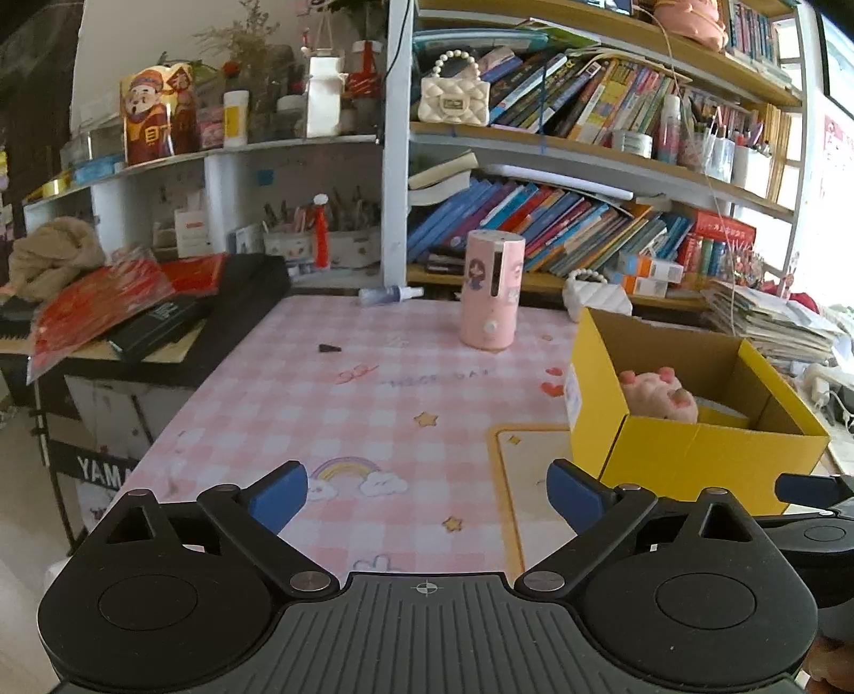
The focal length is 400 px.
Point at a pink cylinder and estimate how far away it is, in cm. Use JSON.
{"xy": [493, 254], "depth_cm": 51.1}
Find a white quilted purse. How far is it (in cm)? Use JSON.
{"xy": [449, 100], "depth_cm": 57.5}
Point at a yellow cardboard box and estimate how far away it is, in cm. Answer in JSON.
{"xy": [677, 458], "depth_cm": 26.0}
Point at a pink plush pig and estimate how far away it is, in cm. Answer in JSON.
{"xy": [659, 396], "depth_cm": 36.3}
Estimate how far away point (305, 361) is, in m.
0.532
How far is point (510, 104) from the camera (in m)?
0.621
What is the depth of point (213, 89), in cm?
70.0
